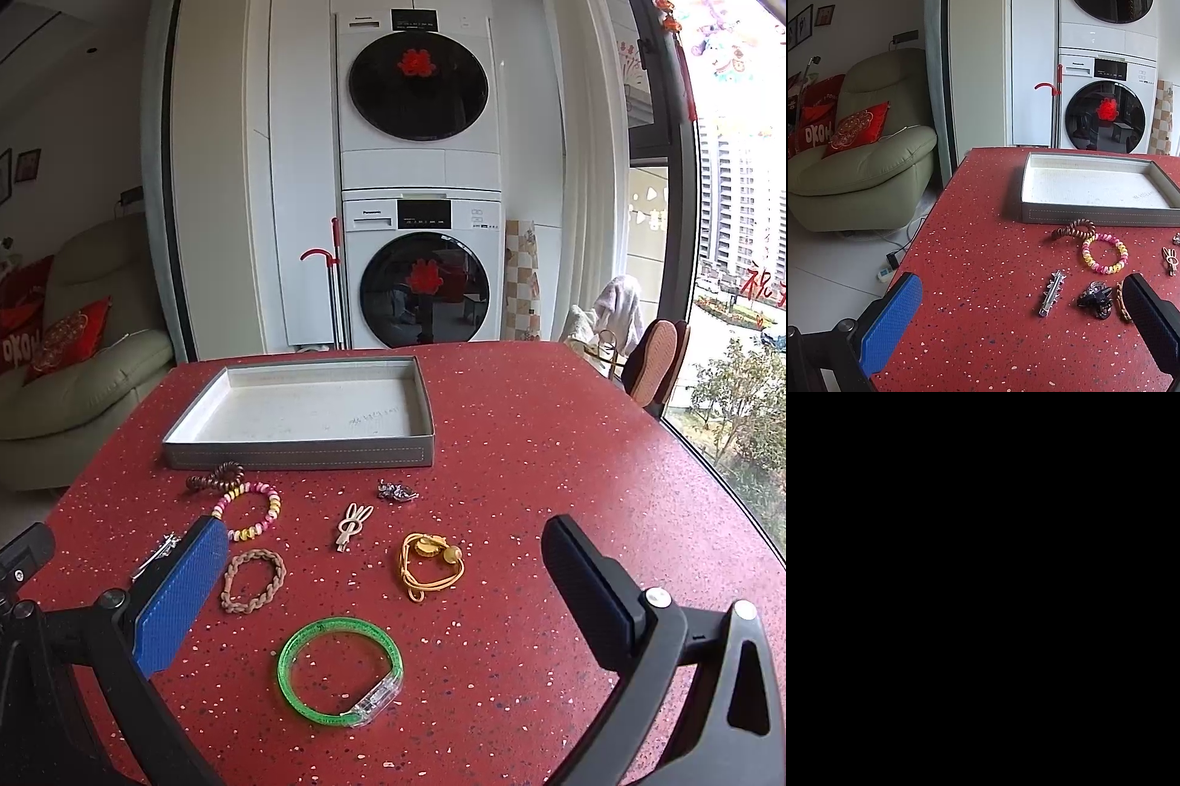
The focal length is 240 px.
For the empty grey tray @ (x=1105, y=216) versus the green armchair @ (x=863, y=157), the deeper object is the green armchair.
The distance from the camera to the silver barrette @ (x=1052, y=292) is 233 mm.
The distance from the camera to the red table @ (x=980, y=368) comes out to 177 mm.
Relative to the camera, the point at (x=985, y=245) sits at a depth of 327 mm.
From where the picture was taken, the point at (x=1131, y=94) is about 1108 mm away.
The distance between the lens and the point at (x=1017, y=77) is 1269 mm.
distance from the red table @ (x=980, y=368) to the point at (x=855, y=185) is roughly 1020 mm
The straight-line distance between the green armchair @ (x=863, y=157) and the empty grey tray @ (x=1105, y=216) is 1007 mm.
